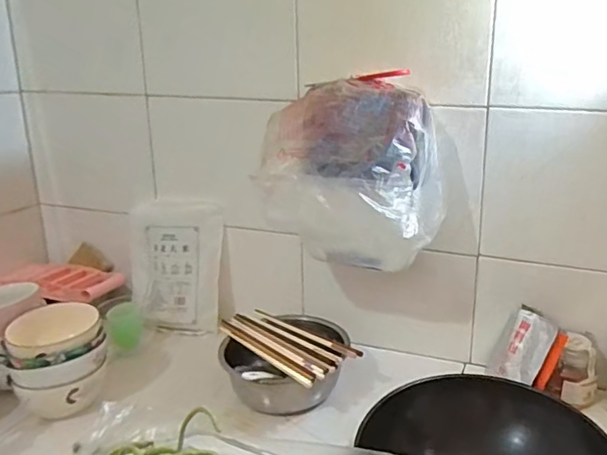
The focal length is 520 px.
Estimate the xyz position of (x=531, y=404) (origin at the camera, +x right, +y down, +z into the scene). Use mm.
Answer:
(307, 237, 676)

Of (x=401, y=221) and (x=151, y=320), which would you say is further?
(x=151, y=320)

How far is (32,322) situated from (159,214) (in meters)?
0.334

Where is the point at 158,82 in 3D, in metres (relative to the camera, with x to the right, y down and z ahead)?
(-0.279, -0.288, 1.062)

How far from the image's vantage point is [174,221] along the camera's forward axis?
44.18 inches

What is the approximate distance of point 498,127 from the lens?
0.782 meters

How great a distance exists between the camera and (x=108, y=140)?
1.131 meters

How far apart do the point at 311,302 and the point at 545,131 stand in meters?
0.528

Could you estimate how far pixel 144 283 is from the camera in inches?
43.54

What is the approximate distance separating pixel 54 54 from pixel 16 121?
0.610 ft

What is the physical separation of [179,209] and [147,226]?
72mm

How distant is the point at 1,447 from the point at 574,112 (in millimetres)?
963

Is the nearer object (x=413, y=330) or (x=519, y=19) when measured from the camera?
(x=519, y=19)

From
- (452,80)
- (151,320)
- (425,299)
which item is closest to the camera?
(452,80)

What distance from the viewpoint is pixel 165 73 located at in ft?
3.489

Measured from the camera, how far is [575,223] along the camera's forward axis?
78.1 centimetres

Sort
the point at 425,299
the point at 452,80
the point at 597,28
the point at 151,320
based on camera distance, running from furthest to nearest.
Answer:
the point at 151,320, the point at 425,299, the point at 452,80, the point at 597,28

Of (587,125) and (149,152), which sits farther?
(149,152)

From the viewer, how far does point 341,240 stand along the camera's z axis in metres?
0.796

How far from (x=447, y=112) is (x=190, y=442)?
1.905 ft

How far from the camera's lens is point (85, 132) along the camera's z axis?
1.134m

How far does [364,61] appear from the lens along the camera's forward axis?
85.3cm

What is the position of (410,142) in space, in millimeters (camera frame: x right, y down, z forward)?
(151, -119, 708)
